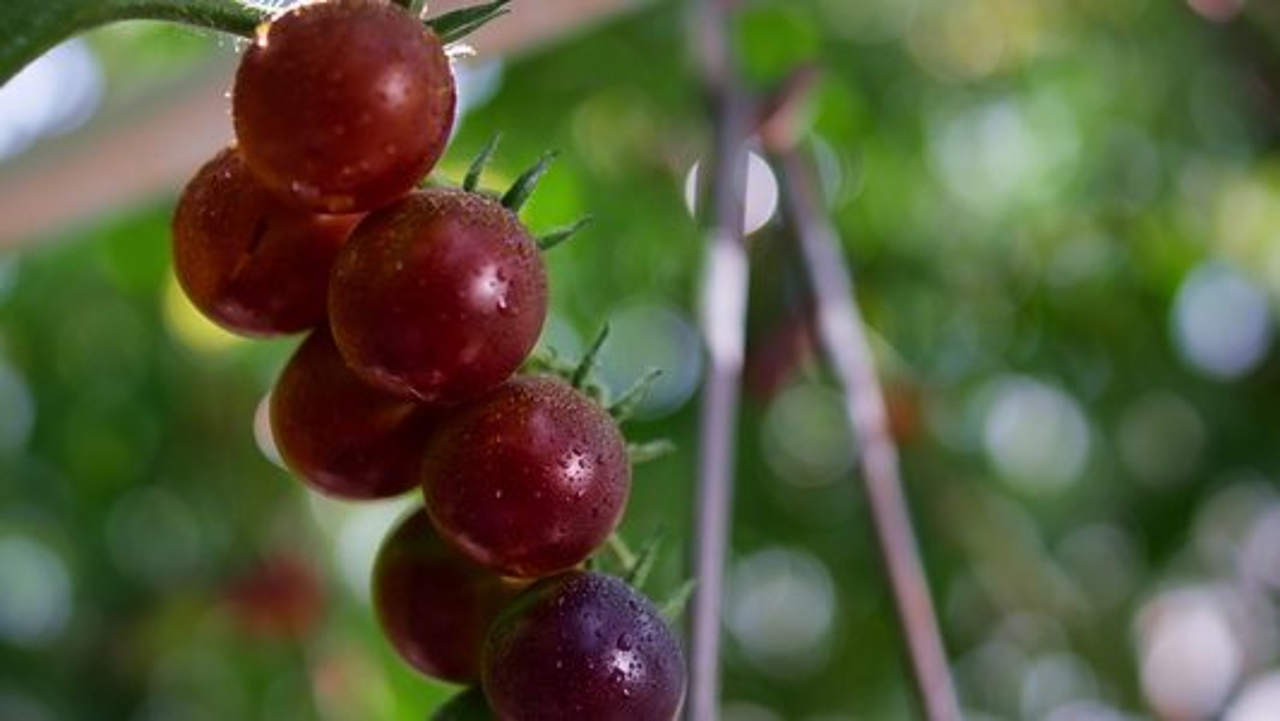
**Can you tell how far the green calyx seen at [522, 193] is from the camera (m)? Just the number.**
0.278

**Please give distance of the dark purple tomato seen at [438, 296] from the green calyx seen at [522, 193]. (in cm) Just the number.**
1.8

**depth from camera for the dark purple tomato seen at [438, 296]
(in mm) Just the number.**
271

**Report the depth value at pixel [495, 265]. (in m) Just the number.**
0.270

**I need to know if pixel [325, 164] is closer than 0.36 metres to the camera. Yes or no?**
Yes.

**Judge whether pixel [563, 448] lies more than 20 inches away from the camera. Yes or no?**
No.

